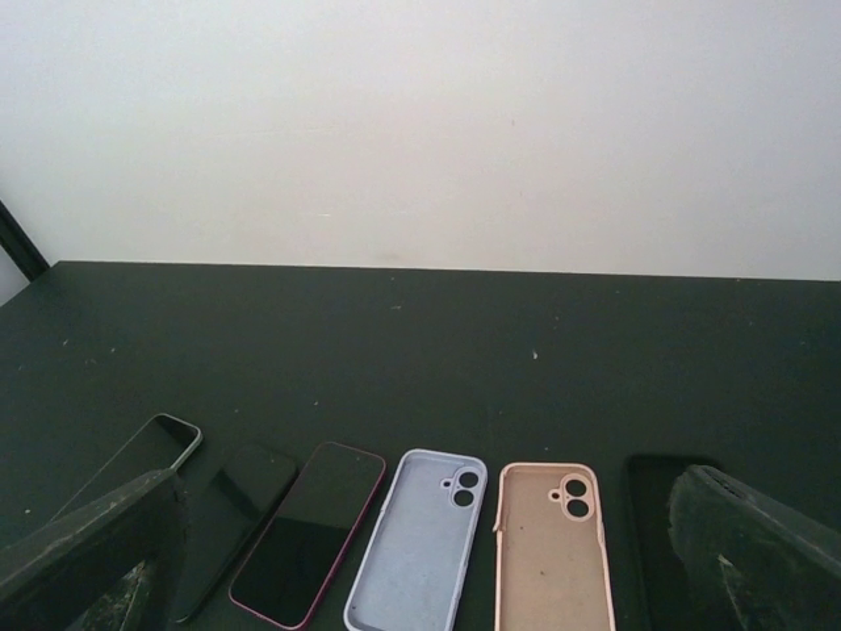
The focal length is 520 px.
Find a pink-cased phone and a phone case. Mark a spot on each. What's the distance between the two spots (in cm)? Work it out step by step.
Pink-cased phone: pixel (281, 579), depth ≈ 38.5 cm
Phone case: pixel (408, 585), depth ≈ 37.2 cm
Offset in the image plane ≈ 9.5 cm
Depth offset = 38.5 - 37.2 = 1.3 cm
Straight-line distance = sqrt(offset in the image plane^2 + depth offset^2) = sqrt(9.5^2 + 1.3^2) = 9.6 cm
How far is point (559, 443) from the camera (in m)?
0.44
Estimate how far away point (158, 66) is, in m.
0.58
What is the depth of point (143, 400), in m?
0.56
